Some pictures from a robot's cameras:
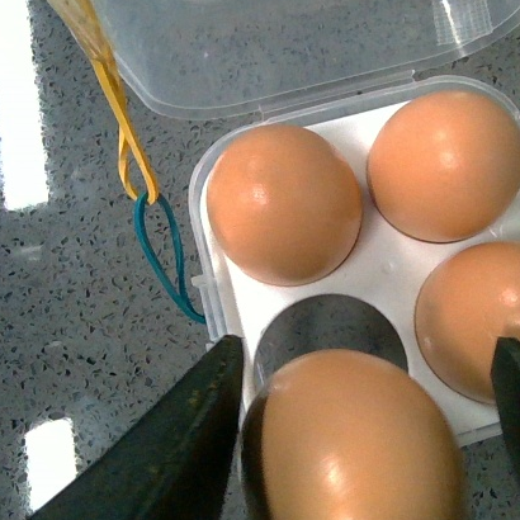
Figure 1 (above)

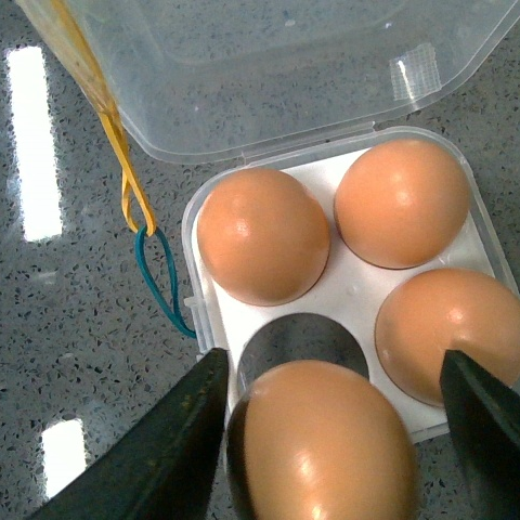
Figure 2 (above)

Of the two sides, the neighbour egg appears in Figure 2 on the right.
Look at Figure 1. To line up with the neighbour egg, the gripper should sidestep right.
